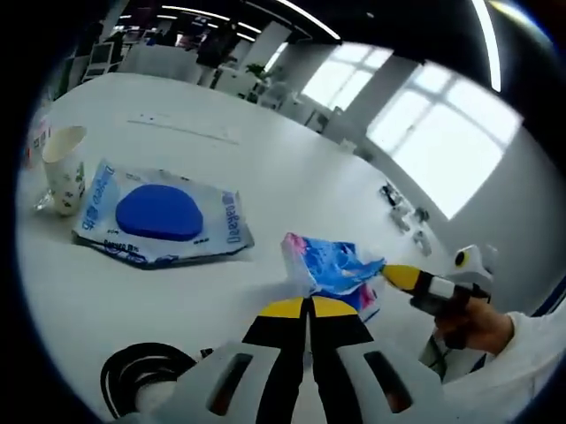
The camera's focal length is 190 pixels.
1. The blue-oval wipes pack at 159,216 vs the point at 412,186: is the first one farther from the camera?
no
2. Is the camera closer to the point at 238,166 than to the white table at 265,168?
yes
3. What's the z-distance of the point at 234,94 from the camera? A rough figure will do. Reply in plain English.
Approximately 2383 mm.
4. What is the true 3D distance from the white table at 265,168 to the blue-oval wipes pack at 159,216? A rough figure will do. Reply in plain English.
I get 270 mm.
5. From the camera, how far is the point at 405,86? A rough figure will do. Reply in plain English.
Somewhere near 1938 mm.
